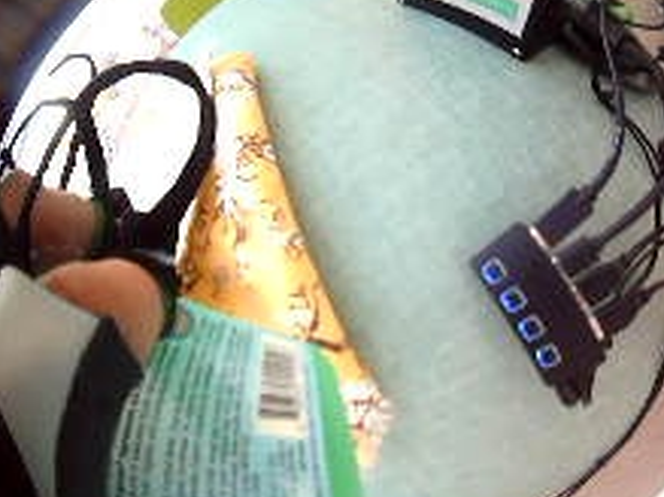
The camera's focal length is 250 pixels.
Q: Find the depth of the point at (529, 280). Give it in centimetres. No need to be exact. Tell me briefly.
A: The point at (529, 280) appears at a camera distance of 10 cm.
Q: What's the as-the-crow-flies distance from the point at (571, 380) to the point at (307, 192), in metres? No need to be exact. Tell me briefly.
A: Between the point at (571, 380) and the point at (307, 192), the distance is 0.22 m.
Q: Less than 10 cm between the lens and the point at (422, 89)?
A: no
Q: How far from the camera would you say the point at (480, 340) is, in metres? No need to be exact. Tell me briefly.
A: The depth of the point at (480, 340) is 0.14 m.
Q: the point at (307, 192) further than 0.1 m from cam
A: yes
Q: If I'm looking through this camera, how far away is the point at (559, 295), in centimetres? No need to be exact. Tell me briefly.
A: The point at (559, 295) sits 9 cm from the camera.
